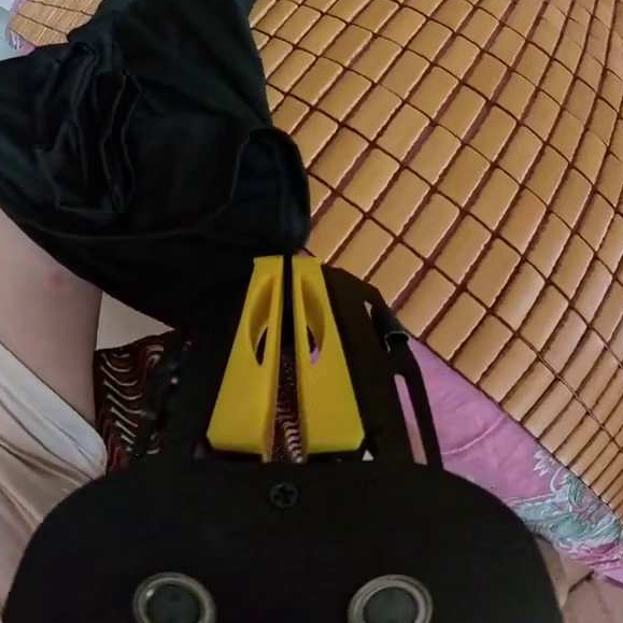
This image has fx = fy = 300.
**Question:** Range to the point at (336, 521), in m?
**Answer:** 0.048 m

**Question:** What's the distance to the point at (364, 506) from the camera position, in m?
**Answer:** 0.050 m

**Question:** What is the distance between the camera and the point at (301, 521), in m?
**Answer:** 0.047 m

